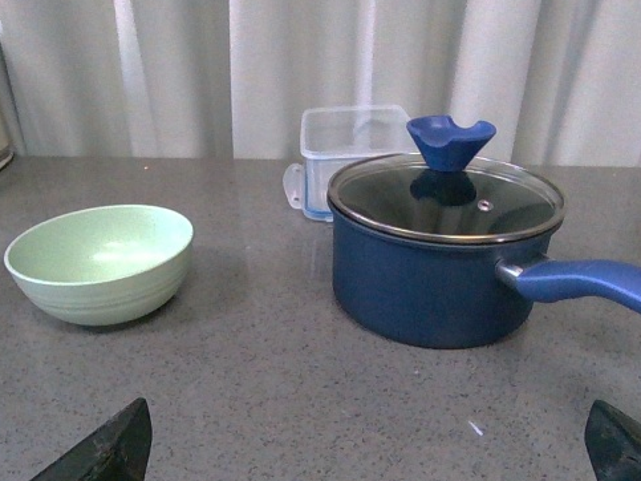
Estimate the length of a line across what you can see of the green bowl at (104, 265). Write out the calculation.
True span ≈ 12.6 cm
Edges: (5, 265), (189, 265)
Apparent span = 189 - 5 = 184 px
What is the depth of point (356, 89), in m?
0.706
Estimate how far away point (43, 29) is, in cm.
68.9
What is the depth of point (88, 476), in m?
0.076
